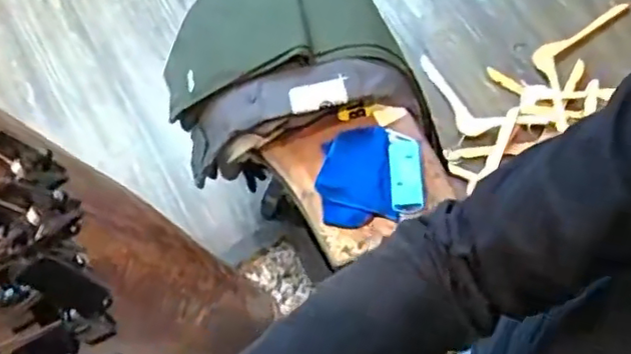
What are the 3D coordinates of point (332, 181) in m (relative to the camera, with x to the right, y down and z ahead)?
(0.028, 0.008, 1.034)

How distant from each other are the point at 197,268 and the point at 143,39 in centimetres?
105.6

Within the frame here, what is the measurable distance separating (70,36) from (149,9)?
22.9 centimetres

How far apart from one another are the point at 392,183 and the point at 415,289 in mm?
680

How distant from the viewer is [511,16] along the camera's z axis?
61.98 inches

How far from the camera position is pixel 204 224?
154.5 centimetres

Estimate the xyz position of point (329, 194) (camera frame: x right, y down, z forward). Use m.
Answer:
(0.023, 0.029, 1.034)

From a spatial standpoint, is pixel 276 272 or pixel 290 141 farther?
pixel 276 272

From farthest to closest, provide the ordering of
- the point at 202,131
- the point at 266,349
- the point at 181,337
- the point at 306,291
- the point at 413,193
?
the point at 306,291 → the point at 202,131 → the point at 413,193 → the point at 181,337 → the point at 266,349

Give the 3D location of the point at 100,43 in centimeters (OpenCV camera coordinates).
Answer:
(-58.2, -36.3, 173.1)

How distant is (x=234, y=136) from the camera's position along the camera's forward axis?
1.08m

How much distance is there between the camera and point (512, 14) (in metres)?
1.58

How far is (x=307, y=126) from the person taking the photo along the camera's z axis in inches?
42.33

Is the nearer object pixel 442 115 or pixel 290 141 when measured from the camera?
pixel 290 141

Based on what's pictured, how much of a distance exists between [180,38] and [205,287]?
51.9 centimetres

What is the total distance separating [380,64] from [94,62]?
37.10 inches

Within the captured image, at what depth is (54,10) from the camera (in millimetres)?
1806

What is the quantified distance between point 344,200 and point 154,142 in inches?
30.08

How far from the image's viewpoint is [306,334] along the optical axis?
0.35m

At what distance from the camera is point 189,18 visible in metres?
1.18

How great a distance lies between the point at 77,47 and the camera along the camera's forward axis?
1.74m

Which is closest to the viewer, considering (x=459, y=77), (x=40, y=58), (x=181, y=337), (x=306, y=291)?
(x=181, y=337)

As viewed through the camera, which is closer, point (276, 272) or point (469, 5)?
point (276, 272)
